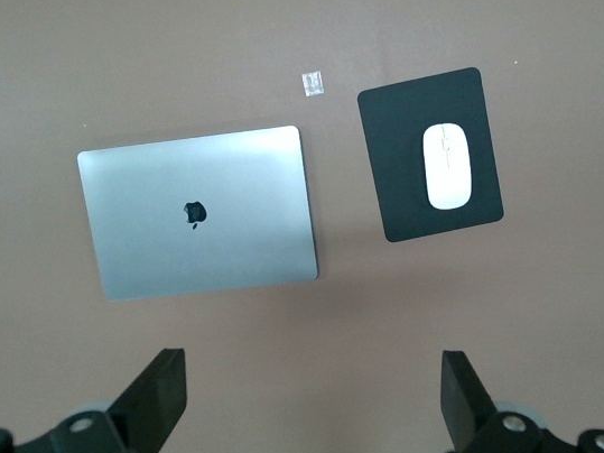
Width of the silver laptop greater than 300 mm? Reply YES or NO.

NO

